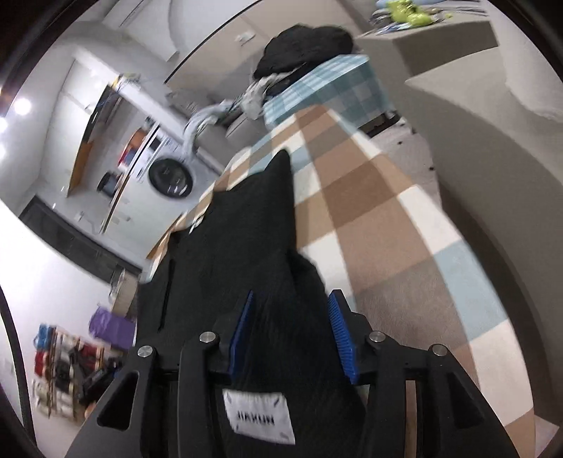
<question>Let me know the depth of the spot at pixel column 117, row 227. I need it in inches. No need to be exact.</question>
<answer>86 inches.</answer>
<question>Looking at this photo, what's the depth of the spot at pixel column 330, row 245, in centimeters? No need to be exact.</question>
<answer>20 centimeters.</answer>
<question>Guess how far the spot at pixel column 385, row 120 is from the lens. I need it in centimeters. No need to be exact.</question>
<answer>93 centimeters.</answer>
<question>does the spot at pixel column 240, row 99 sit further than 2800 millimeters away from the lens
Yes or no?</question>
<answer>No.</answer>
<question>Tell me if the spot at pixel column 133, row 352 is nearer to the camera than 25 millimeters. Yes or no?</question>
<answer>No.</answer>
